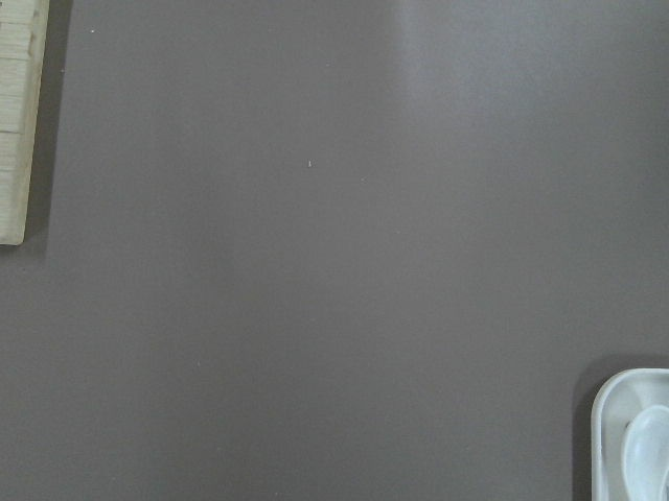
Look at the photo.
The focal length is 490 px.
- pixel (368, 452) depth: 11.9 in
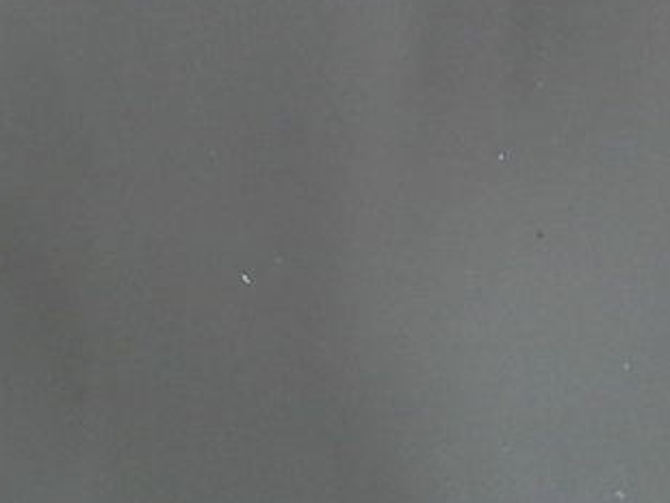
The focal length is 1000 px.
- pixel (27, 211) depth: 12.6 in
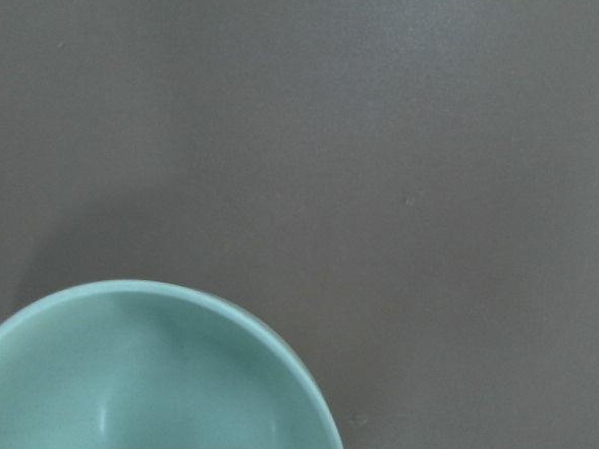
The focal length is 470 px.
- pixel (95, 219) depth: 7.8 in
